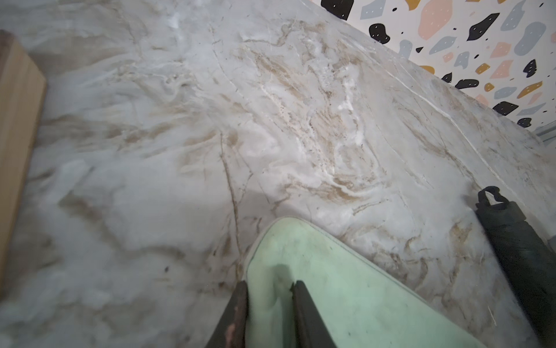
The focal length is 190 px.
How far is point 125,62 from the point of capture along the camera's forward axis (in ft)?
0.489

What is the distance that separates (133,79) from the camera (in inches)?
5.75

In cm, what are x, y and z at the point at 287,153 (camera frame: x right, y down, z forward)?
(1.1, -2.3, 17.5)

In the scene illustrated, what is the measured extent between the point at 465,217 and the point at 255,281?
291 mm

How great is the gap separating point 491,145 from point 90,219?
58.9cm

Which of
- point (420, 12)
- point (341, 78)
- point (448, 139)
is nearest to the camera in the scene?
point (341, 78)

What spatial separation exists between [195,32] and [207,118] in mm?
97

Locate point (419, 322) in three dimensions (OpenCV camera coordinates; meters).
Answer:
(0.113, 0.103, 0.152)

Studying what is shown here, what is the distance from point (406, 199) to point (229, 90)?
0.212 metres

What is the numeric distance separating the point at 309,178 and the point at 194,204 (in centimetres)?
9.7

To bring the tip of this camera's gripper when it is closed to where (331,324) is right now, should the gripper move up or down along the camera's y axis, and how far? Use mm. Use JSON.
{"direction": "down", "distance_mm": 36}

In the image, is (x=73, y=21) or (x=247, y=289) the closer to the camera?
(x=247, y=289)

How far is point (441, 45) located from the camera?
38.1cm

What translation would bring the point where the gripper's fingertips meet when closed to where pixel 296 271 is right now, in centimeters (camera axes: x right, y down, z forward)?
(1.4, 0.4, 3.0)

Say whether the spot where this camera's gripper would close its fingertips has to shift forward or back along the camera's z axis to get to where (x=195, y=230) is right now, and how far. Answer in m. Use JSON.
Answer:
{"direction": "forward", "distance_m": 0.028}

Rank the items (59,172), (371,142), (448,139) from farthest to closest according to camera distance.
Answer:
1. (448,139)
2. (371,142)
3. (59,172)

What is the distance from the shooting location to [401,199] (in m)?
0.210

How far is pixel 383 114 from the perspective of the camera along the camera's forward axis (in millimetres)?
265

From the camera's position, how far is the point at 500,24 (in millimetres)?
346

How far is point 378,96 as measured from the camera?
0.911 ft

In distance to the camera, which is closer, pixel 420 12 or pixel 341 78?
pixel 341 78

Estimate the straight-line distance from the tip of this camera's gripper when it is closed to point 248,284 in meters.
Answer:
0.014

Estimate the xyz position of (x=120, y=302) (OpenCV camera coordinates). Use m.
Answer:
(-0.077, 0.057, 0.097)

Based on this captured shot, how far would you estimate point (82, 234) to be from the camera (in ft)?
0.335

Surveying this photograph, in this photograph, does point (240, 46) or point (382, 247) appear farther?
point (240, 46)

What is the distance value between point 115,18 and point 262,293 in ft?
0.743

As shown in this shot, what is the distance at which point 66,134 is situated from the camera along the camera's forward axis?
0.381 ft
